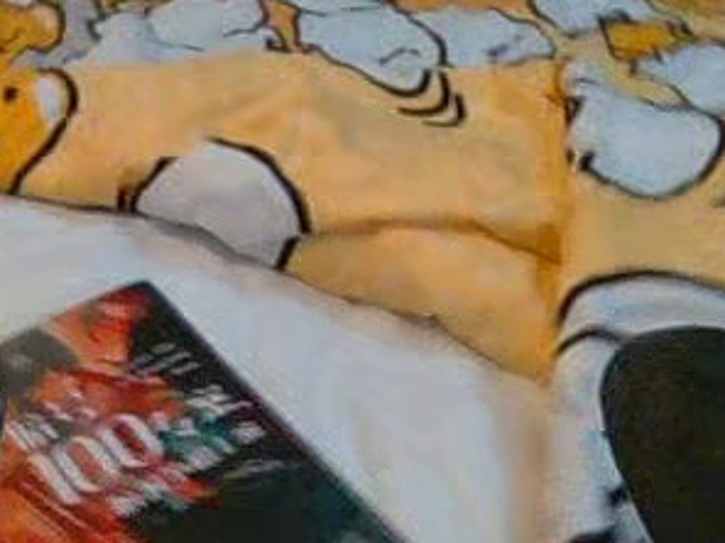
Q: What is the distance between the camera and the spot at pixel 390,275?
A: 439 mm
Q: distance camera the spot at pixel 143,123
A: 503 mm
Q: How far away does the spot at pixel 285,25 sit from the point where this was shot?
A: 728 mm
